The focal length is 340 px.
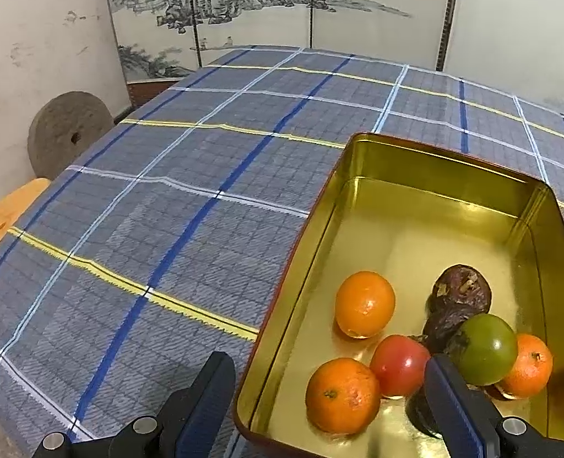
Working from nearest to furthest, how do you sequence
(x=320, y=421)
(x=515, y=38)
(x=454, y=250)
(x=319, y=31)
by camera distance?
(x=320, y=421)
(x=454, y=250)
(x=515, y=38)
(x=319, y=31)

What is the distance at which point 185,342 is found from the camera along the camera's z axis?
0.652 feet

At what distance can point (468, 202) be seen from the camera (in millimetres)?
266

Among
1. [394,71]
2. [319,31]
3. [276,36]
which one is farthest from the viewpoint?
[276,36]

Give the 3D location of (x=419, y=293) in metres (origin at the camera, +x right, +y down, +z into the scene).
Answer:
(0.092, 0.042, 0.210)

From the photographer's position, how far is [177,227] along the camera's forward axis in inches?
10.73

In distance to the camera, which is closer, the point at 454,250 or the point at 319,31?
the point at 454,250

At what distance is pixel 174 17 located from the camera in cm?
117.5

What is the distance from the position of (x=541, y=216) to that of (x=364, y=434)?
224 millimetres

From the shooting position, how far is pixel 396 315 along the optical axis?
20.0 cm

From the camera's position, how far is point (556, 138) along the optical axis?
370 millimetres

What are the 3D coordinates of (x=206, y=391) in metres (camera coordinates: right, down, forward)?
(-0.023, 0.045, 0.086)

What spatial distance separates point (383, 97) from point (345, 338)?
1.177ft

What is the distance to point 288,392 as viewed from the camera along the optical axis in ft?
0.56

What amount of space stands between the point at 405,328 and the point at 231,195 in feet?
0.60

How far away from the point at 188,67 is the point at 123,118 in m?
0.54

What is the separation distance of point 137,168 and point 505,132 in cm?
45.6

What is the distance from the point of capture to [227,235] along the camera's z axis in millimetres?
260

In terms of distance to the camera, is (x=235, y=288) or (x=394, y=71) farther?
(x=394, y=71)

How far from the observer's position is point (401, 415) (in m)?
0.16

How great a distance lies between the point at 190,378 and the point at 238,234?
4.57 inches

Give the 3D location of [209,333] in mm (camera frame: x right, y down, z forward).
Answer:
(-47, 64, 202)

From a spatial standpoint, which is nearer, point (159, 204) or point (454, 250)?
point (454, 250)
